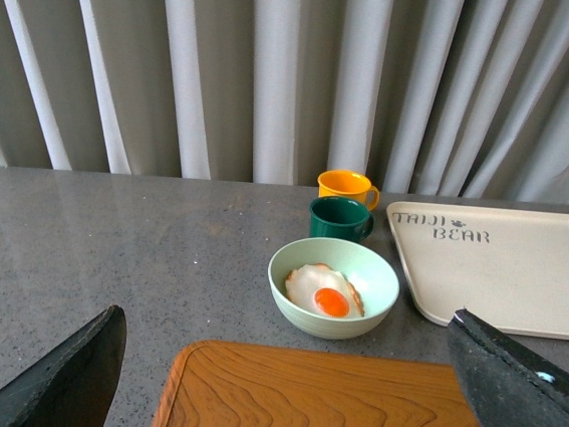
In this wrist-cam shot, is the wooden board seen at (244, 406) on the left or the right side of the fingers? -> Hmm, left.
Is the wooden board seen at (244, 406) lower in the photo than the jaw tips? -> Yes.
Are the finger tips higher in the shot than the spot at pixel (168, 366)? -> Yes.
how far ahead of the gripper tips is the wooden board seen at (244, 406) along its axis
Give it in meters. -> Estimated 0.135 meters.
